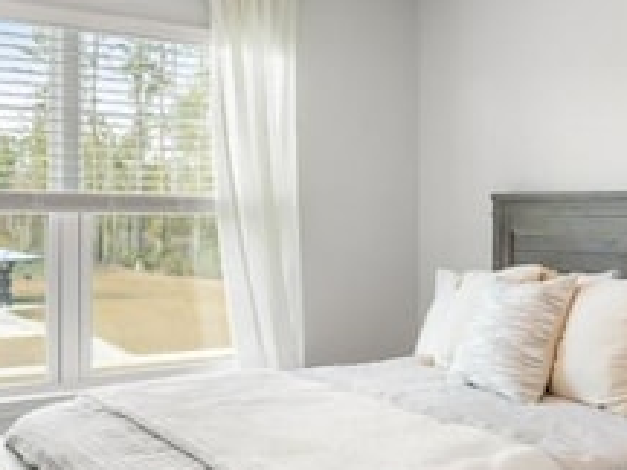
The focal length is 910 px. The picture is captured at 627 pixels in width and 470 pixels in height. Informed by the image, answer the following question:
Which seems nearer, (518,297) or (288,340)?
(518,297)

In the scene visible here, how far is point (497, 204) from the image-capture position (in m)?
4.08

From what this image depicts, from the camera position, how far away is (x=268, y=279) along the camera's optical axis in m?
4.12

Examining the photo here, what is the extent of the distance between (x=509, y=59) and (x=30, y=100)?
81.7 inches

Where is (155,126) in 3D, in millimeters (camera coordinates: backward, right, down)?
(-4052, -673, -479)

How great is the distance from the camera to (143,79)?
4.01 metres

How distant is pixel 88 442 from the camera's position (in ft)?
8.18

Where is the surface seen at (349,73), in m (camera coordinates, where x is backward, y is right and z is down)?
(-4.48, 0.19, -0.80)

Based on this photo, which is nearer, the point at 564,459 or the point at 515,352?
the point at 564,459

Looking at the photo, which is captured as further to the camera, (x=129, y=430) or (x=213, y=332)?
(x=213, y=332)

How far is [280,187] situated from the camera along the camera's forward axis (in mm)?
4174

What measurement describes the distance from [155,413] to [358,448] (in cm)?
67

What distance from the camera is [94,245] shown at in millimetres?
3940

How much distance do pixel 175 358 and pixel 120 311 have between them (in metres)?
0.33

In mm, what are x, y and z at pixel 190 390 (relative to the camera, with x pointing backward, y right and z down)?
(-2976, -378, 489)

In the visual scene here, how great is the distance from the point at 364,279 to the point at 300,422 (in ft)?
6.57

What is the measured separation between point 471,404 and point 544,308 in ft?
1.41

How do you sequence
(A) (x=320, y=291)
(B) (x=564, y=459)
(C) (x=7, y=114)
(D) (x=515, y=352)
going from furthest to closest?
1. (A) (x=320, y=291)
2. (C) (x=7, y=114)
3. (D) (x=515, y=352)
4. (B) (x=564, y=459)

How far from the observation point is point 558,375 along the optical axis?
2.90 m

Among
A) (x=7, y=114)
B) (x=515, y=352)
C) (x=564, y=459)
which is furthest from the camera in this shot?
(x=7, y=114)

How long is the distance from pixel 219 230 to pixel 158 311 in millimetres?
445

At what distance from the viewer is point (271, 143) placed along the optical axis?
4.15 m

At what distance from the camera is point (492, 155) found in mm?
4229
